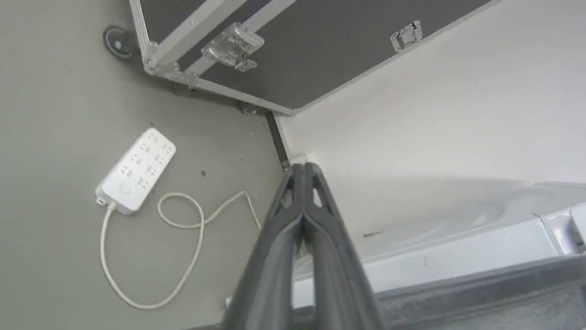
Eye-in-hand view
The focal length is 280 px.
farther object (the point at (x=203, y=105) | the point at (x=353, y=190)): The point at (x=353, y=190).
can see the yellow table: 0.
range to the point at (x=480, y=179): 94.3 cm.
